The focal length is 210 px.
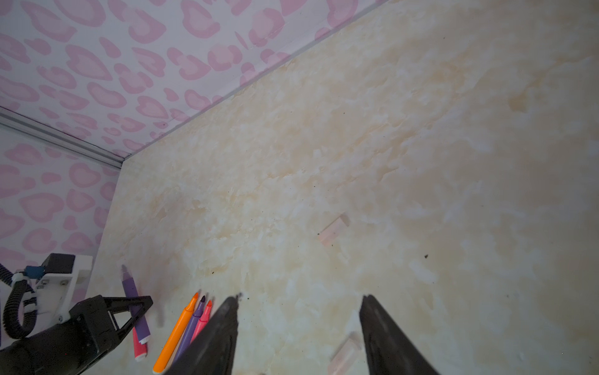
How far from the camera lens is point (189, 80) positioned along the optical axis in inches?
18.87

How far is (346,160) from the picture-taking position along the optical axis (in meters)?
0.286

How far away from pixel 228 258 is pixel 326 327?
177 millimetres

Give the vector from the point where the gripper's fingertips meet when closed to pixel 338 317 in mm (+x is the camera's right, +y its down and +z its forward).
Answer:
(46, 82, 137)

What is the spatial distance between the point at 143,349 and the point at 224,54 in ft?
1.737

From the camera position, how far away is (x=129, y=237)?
49.9 cm

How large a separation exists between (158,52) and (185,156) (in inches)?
7.88

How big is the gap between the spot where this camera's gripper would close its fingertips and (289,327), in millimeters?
191

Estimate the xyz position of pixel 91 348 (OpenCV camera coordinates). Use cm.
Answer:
(-24.9, 18.1, 25.2)

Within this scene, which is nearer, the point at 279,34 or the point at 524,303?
the point at 524,303

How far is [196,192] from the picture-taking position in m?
0.426

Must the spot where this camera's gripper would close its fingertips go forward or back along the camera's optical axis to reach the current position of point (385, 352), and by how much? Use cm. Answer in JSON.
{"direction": "back", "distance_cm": 2.7}

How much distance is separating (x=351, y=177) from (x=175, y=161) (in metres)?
0.437

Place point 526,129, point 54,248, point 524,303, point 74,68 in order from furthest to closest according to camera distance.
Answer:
point 54,248, point 74,68, point 526,129, point 524,303

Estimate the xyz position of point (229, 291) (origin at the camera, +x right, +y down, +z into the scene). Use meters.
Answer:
(-0.101, 0.144, 0.311)

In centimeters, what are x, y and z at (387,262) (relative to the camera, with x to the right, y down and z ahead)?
(9.6, 7.5, 22.5)

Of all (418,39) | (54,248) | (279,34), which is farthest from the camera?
(54,248)

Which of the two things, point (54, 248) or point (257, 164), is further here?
point (54, 248)

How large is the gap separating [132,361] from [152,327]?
0.063 meters

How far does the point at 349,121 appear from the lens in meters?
0.303

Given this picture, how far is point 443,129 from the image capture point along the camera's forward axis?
0.784 ft

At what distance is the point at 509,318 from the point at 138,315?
46.2cm

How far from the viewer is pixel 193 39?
1.338ft

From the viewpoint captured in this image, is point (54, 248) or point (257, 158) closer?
point (257, 158)

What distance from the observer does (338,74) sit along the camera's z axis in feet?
1.120

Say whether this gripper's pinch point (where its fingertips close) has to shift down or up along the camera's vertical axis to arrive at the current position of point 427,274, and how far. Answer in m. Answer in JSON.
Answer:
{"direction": "down", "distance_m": 0.028}

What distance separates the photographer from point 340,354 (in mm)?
219
